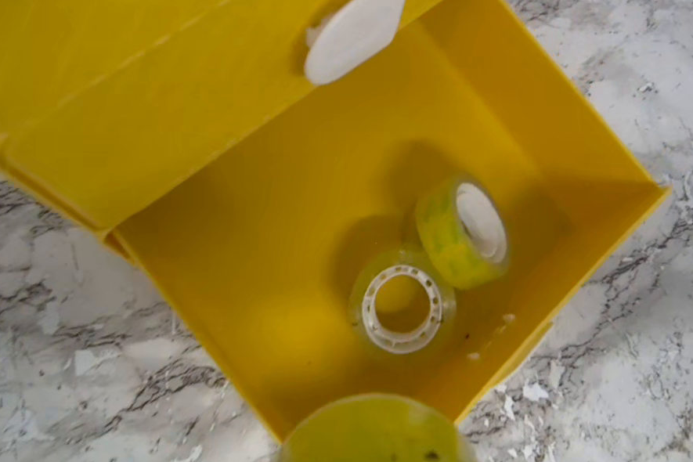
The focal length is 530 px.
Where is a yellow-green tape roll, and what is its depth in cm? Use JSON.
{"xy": [460, 225], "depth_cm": 21.5}
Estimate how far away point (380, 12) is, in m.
0.154
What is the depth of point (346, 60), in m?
0.166
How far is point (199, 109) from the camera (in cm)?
13.6
